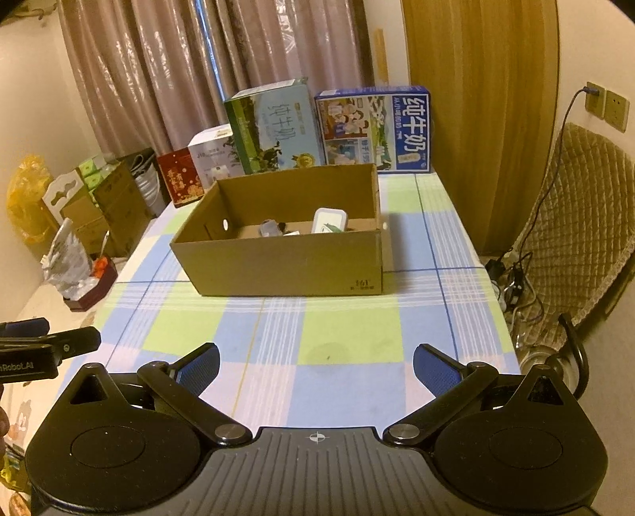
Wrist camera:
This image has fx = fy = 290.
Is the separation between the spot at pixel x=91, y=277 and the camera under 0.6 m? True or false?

false

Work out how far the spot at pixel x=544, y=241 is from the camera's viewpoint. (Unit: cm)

Close to 73.2 cm.

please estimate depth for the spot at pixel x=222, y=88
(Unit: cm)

About 134.2 cm.

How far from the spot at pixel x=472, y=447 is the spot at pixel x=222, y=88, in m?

Roughly 1.759 m in a straight line.

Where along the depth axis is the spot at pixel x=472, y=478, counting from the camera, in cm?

The depth is 3.9 cm.

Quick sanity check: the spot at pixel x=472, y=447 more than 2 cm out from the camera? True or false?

true

